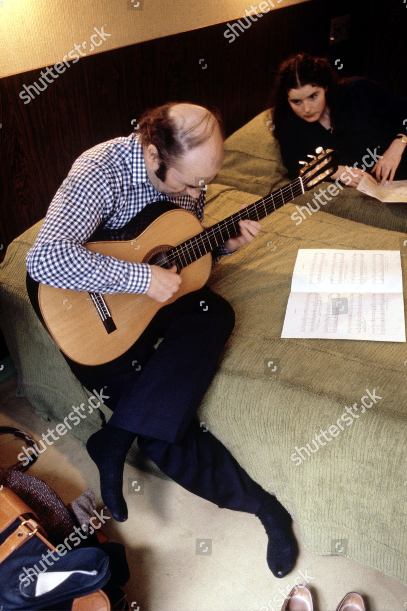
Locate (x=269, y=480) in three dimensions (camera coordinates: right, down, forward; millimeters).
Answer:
(177, 471, 1343)

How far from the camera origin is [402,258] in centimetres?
157

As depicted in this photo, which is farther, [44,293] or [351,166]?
[351,166]

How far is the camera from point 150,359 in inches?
53.3

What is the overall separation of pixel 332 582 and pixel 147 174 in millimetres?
1195

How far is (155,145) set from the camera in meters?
1.34

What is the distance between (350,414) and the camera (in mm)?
1146

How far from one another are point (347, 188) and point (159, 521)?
1454 mm

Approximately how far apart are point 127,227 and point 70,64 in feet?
2.29

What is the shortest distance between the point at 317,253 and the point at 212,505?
2.84ft

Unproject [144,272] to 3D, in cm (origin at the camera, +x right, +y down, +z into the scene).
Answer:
(-15, -9, 131)

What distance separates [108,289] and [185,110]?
0.52 metres

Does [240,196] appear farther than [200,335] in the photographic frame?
Yes

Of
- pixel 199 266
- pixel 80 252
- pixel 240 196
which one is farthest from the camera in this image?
pixel 240 196

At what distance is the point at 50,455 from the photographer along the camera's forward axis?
5.48 ft

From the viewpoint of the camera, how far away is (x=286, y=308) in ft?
4.76

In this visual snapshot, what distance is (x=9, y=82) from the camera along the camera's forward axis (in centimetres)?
157

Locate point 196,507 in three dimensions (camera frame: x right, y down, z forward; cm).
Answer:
(-2, 60, 148)

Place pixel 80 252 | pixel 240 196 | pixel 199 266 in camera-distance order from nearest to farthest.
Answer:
pixel 80 252 < pixel 199 266 < pixel 240 196

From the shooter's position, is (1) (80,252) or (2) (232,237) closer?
(1) (80,252)

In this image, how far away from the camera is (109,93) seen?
186cm

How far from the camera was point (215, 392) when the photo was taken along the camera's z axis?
1336 mm

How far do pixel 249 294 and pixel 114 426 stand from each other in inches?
22.3
